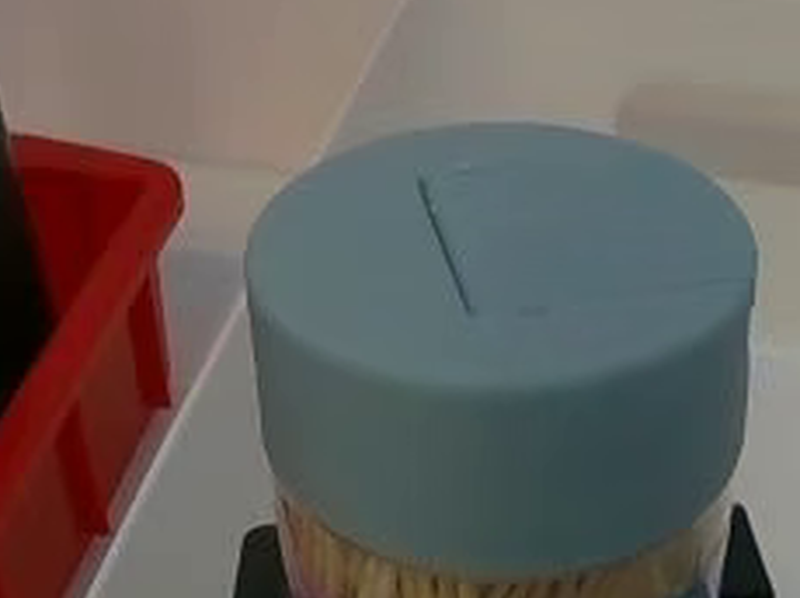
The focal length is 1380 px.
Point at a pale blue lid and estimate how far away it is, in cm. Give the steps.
Location: (495, 311)
Edge pixels: (255, 351), (746, 351)
Apparent span = 746 - 255 = 491 px
Physical span ≈ 4.1 cm
Depth = focal length · physical span / apparent span = 1380 · 4.1 / 491 = 11.5 cm
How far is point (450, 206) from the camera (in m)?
0.13
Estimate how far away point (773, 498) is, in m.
0.36
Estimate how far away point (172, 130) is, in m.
0.49
